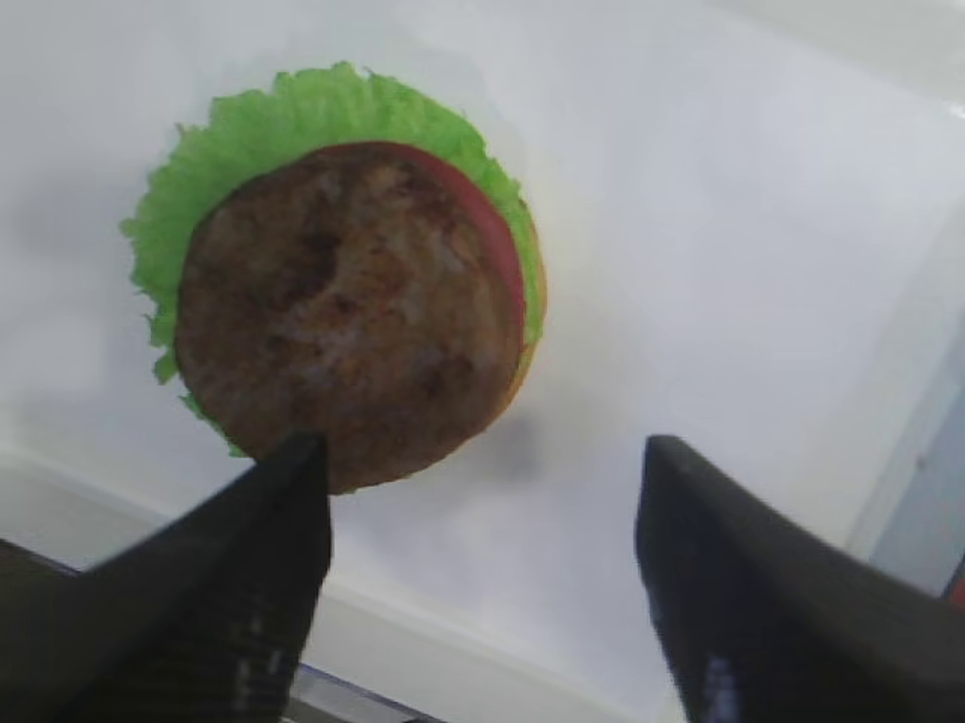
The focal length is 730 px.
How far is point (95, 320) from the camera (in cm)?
24.1
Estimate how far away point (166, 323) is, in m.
0.21
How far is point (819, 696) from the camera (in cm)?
6.1
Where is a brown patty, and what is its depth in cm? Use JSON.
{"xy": [347, 312], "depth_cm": 18.9}
